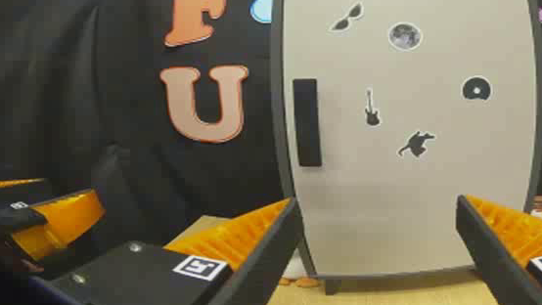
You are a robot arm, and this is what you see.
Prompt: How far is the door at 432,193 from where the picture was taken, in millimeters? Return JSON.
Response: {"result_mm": 430}

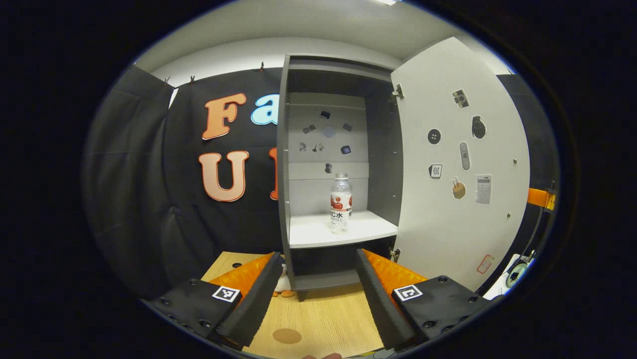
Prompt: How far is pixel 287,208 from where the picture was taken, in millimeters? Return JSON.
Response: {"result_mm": 423}

